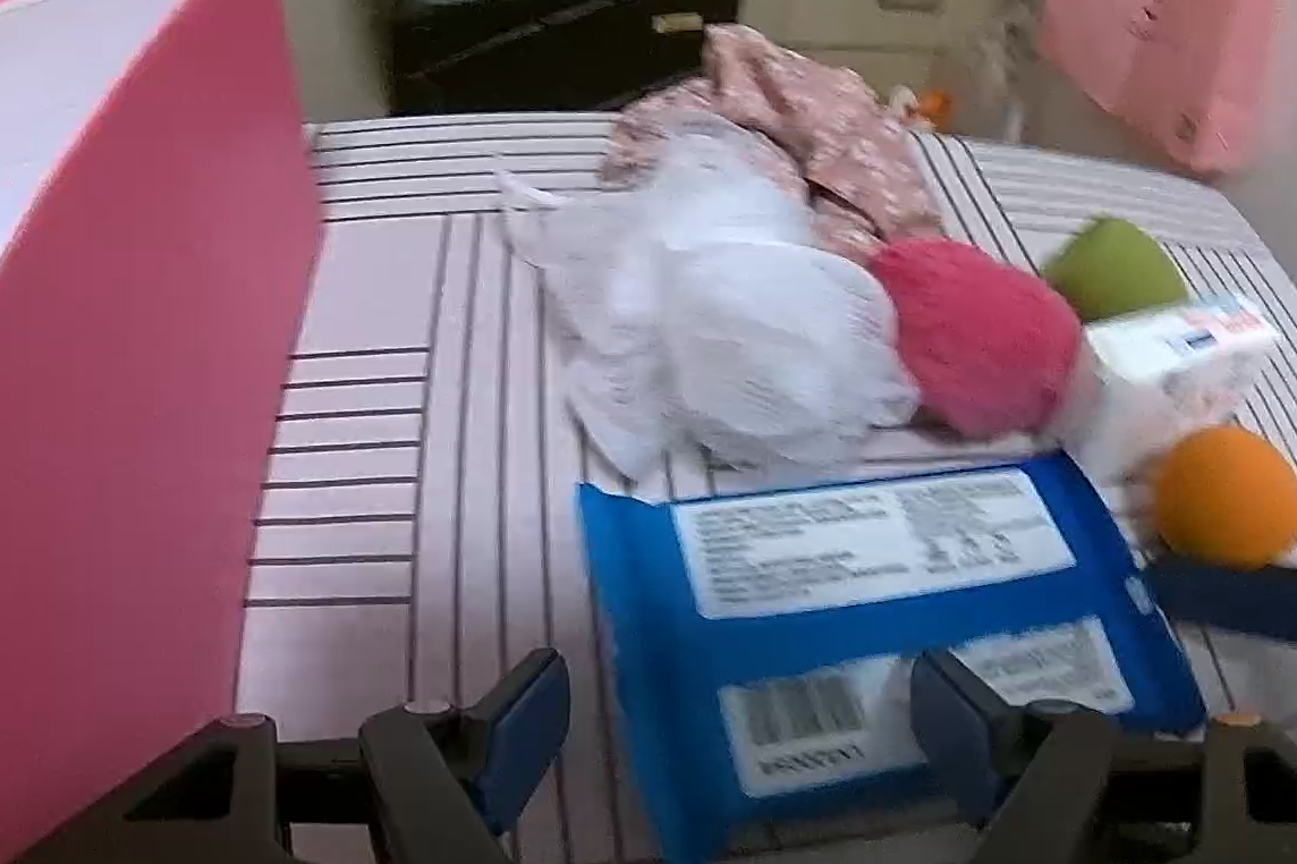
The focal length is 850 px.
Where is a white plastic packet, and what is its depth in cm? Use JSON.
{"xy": [704, 320], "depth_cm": 17.0}
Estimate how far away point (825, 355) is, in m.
0.172
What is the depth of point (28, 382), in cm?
8.4
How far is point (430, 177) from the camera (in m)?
0.264
